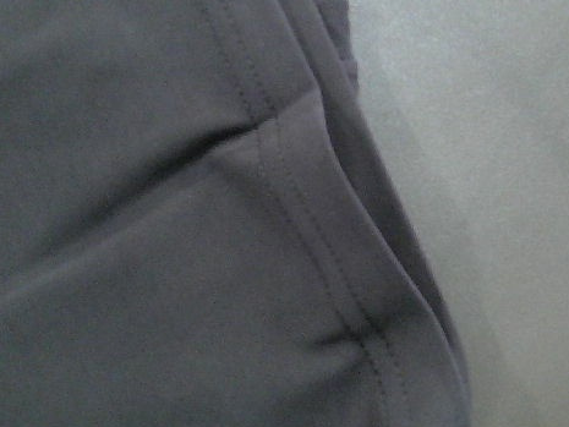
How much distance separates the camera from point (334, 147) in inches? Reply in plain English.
Looks like 6.0 in.
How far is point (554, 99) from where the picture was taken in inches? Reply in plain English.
Roughly 6.0 in.
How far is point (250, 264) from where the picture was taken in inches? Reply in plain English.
Close to 6.1 in.
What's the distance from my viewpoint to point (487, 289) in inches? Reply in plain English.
Maybe 5.8 in.
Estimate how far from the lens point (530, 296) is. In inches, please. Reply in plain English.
Close to 5.8 in.
